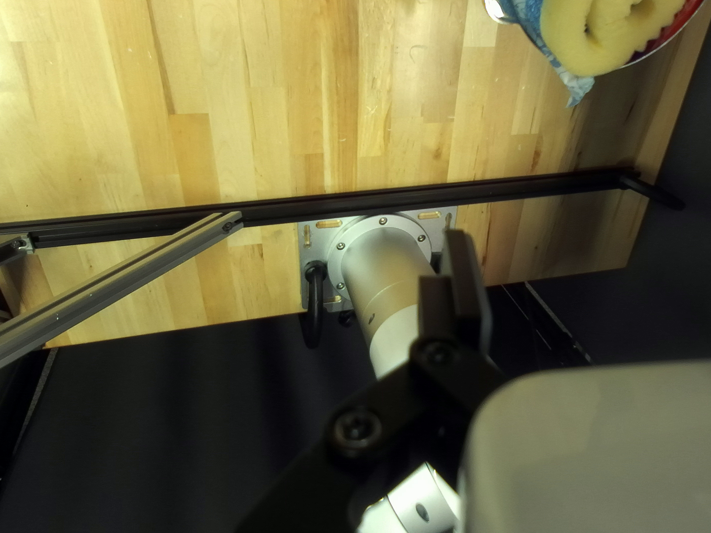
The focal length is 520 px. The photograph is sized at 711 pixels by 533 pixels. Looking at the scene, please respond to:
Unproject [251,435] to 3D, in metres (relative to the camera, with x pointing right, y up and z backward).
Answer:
(-0.146, -0.239, -0.756)

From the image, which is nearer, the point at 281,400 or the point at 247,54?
the point at 247,54

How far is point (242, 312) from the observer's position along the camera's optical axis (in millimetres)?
631

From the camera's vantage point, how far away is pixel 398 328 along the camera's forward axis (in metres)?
0.443

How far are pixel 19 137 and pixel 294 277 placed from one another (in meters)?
0.289

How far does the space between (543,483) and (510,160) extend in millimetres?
573

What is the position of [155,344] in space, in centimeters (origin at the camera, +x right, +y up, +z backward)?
(-33.3, -13.0, -90.8)

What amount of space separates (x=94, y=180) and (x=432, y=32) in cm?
34.9

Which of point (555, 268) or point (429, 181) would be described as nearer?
point (429, 181)

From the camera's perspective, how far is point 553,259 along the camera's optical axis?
2.281 feet

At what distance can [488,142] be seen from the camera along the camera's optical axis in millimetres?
575

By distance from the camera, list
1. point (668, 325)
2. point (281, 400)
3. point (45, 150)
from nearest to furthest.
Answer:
1. point (45, 150)
2. point (668, 325)
3. point (281, 400)

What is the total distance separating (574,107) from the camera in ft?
1.885

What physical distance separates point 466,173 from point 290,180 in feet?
0.655

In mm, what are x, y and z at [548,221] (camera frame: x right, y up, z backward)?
(248, 58, -656)

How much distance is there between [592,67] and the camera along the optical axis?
322 mm

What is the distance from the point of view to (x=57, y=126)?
0.477m

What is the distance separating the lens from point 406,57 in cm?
50.5

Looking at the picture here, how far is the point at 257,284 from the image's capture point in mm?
613

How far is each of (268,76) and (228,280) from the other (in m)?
0.229

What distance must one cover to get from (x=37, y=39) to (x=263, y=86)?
178 millimetres

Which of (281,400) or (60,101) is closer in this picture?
(60,101)

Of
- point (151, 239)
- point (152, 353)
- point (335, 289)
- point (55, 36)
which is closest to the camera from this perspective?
point (55, 36)
